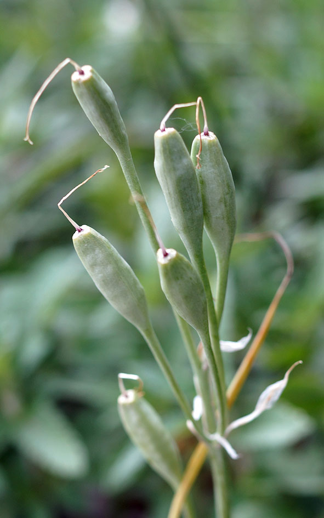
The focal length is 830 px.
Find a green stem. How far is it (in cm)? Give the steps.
Location: (213, 344)
Edge pixels: (202, 250), (223, 430)
Span in pixels = sqrt((223 - 202)^2 + (430 - 250)^2) = 181 px
Physical span: about 3.1 cm
Depth = focal length * physical span / span in pixels = 830 * 3.1 / 181 = 14.2 cm
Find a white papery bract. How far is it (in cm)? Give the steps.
Location: (263, 401)
Edge pixels: (226, 436), (302, 362)
Span in pixels = sqrt((302 - 226)^2 + (436 - 362)^2) = 106 px
Physical span: about 1.9 cm
Depth = focal length * physical span / span in pixels = 830 * 1.9 / 106 = 14.9 cm
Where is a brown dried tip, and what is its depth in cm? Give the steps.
Location: (43, 88)
Edge pixels: (23, 138), (68, 57)
Span in pixels = sqrt((68 - 23)^2 + (138 - 57)^2) = 93 px
Physical span: about 1.5 cm
Depth = focal length * physical span / span in pixels = 830 * 1.5 / 93 = 13.4 cm
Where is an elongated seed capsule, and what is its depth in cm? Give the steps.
Location: (216, 203)
Edge pixels: (206, 129), (219, 320)
Span in pixels = sqrt((219 - 206)^2 + (320 - 129)^2) = 191 px
Physical span: about 3.1 cm
Depth = focal length * physical span / span in pixels = 830 * 3.1 / 191 = 13.5 cm
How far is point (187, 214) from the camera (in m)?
0.133
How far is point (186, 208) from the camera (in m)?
0.132
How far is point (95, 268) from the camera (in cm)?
13.6
